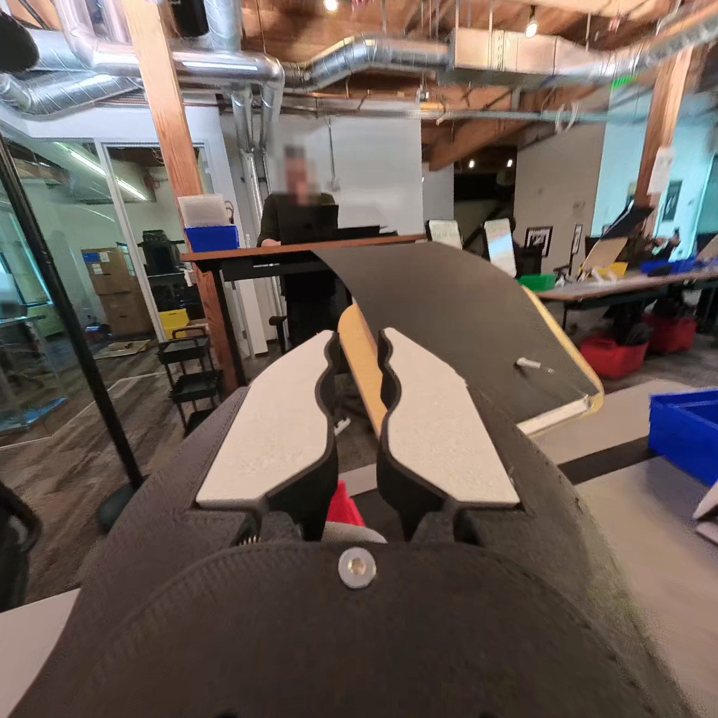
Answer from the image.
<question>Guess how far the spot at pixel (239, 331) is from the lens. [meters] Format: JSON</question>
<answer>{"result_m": 3.97}</answer>
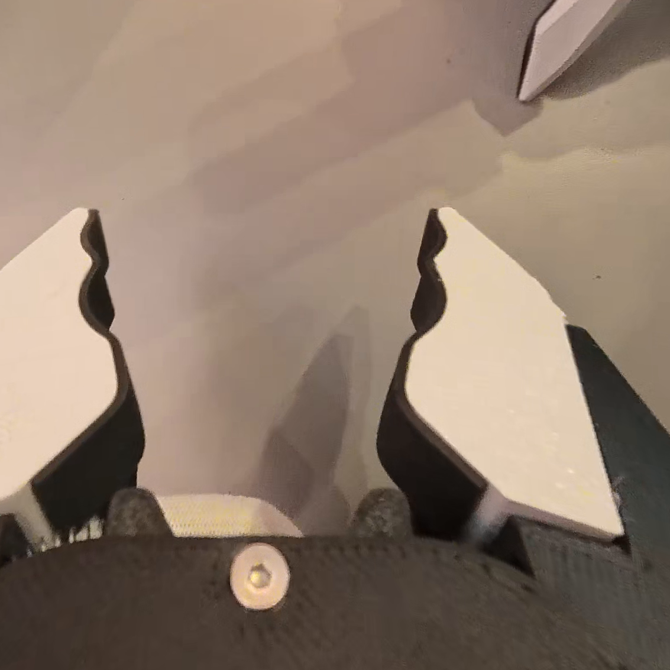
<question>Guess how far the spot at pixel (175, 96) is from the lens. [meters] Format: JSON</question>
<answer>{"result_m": 0.18}</answer>
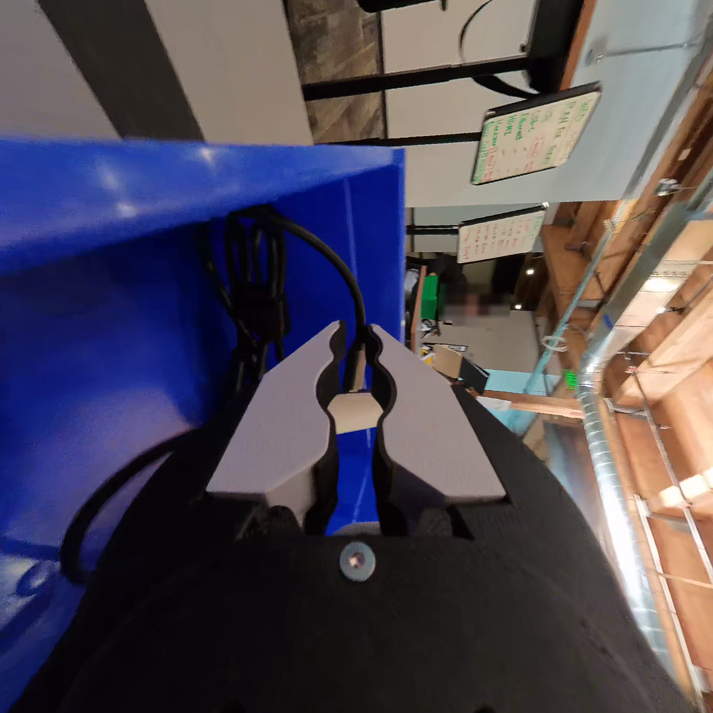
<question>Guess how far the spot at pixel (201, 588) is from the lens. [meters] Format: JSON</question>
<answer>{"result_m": 0.05}</answer>
